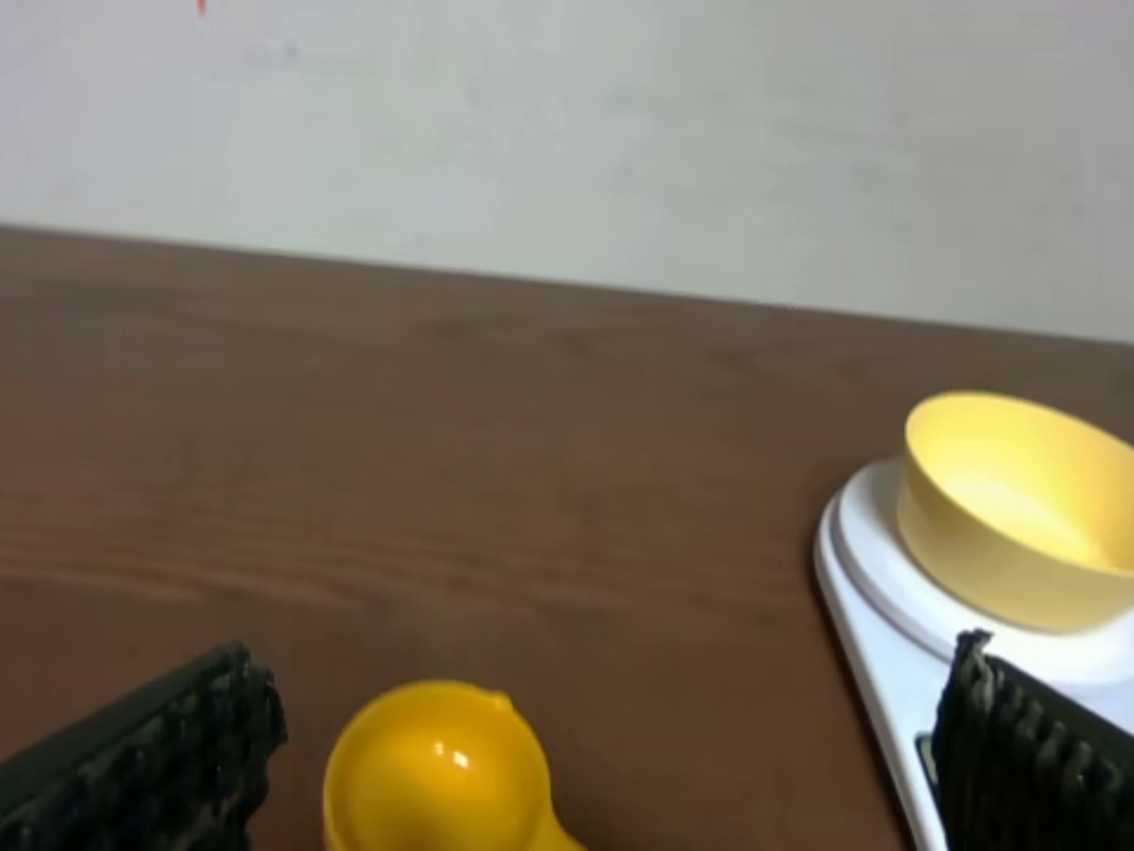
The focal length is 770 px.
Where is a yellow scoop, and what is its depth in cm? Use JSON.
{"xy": [438, 769], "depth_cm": 24.0}
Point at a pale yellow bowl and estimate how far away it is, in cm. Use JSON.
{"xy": [1050, 511], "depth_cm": 35.1}
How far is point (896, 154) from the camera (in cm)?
57.7
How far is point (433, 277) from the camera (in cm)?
58.3
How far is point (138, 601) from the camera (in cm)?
29.2
